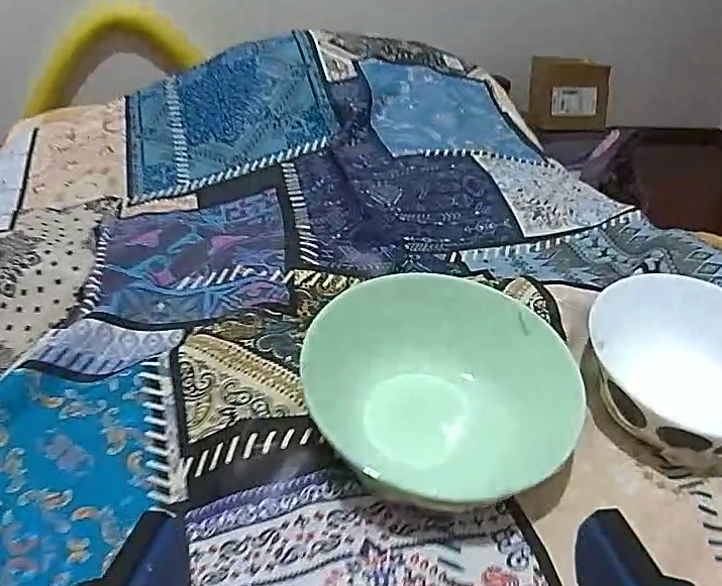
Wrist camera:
(1) Depth of the white bowl at pixel <697, 366> from the viewer? (Unit: cm)
Solution: Approximately 37.3cm.
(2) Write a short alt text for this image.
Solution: Two empty bowls rest on a colorful patchwork-patterned fabric in front of a robot gripper.
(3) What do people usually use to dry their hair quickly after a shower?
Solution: A hair dryer
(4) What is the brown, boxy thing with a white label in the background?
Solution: A cardboard box
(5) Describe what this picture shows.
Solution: A gripper's dark blue tips point toward bowls sitting on a patchwork-style cover, with a curved yellow object and a brown box behind it.
(6) Who is nearer to the camera, the green bowl at pixel <444, 403> or the surface at <563, 246>?
Solution: The green bowl at pixel <444, 403>.
